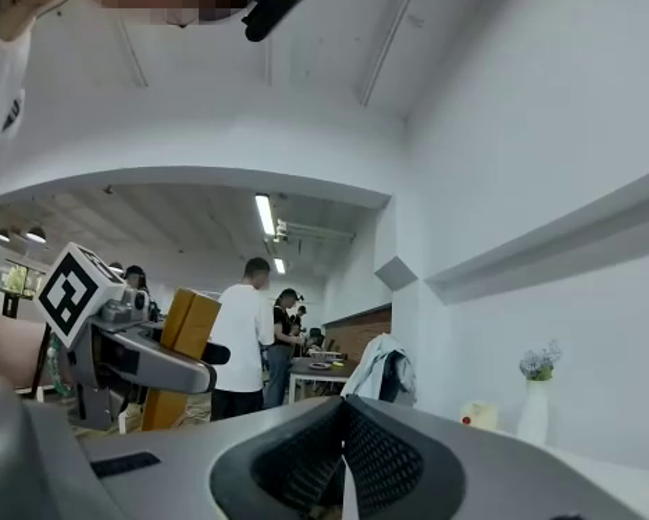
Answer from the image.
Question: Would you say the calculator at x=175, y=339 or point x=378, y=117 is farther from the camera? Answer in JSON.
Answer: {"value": "point x=378, y=117"}

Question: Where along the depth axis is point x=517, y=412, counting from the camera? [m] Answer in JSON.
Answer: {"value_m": 0.49}

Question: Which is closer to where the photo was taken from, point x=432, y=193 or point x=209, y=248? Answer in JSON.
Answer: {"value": "point x=432, y=193"}

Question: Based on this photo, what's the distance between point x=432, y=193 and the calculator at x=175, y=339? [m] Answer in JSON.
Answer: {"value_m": 1.45}

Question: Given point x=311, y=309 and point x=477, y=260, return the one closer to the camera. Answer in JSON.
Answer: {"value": "point x=477, y=260"}

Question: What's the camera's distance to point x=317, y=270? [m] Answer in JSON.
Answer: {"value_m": 6.25}

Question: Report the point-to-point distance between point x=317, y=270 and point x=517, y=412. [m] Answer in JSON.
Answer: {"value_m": 5.85}

